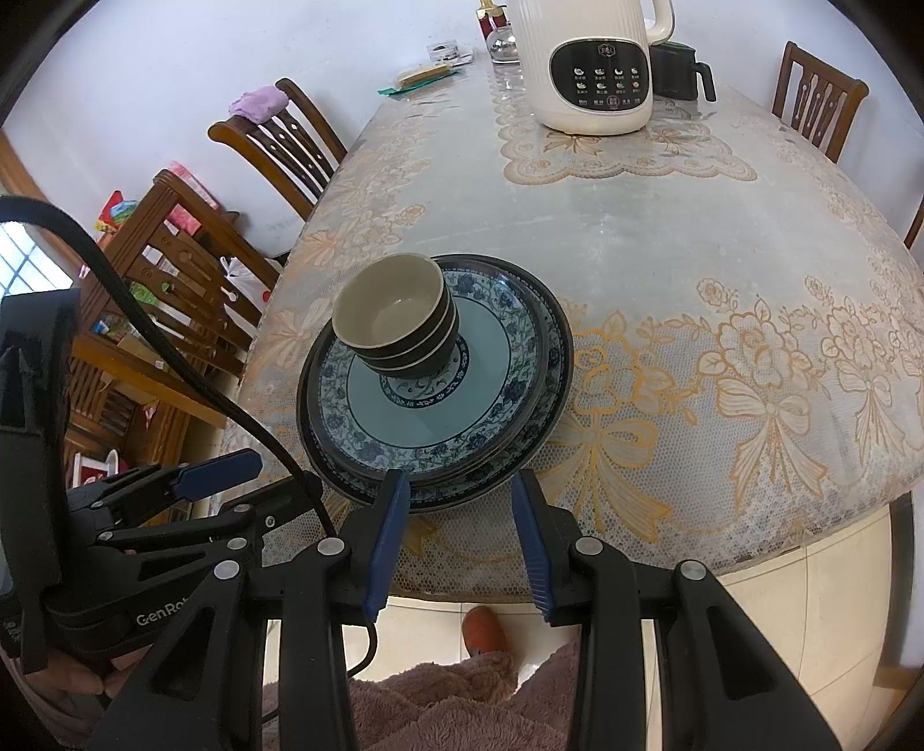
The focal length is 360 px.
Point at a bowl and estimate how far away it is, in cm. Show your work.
Location: (396, 301)
Opposite edges: (344, 343), (440, 268)
Apparent size = sqrt((440 - 344)^2 + (343 - 268)^2) = 122 px
True size: about 5.9 cm
Distance = focal length * true size / apparent size = 360 * 5.9 / 122 = 17.4 cm
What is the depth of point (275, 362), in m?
0.27
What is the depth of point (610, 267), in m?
0.23
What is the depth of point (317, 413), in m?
0.20
